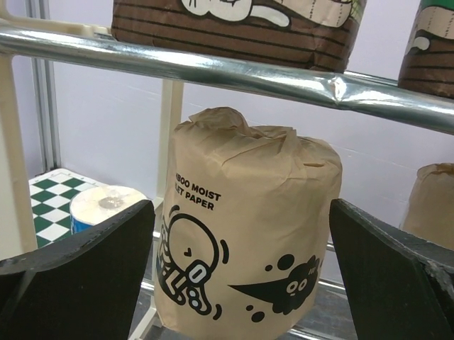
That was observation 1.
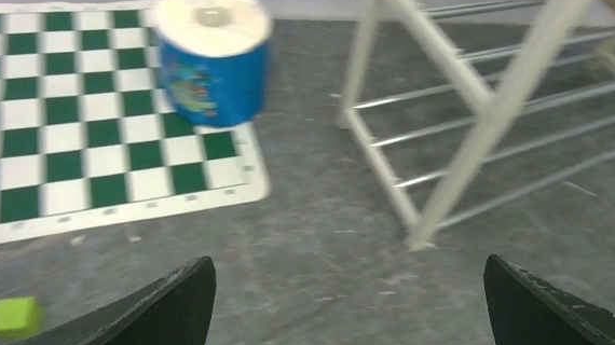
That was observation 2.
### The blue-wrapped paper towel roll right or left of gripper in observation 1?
left

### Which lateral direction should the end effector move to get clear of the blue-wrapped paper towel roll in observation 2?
right

